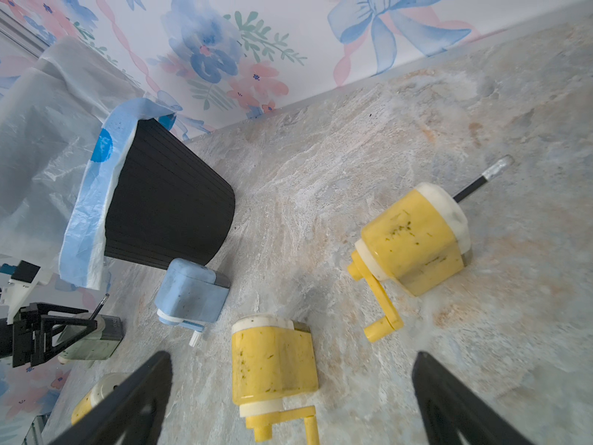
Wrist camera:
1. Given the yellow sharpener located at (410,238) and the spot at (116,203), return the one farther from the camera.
the spot at (116,203)
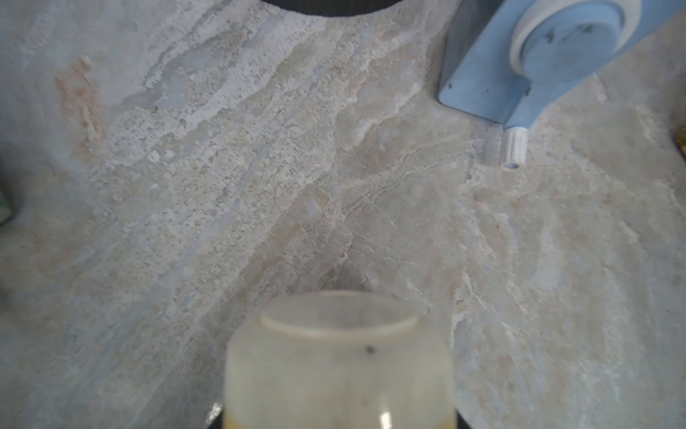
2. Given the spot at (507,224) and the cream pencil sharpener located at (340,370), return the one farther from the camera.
the spot at (507,224)
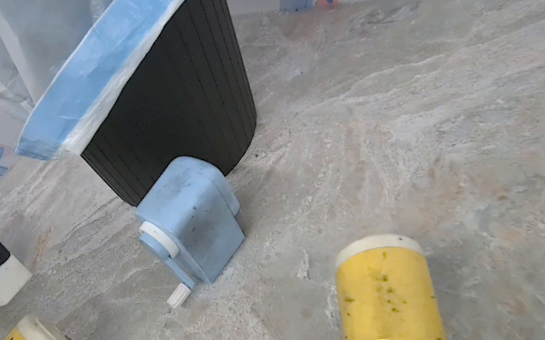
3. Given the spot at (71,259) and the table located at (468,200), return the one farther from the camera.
the spot at (71,259)
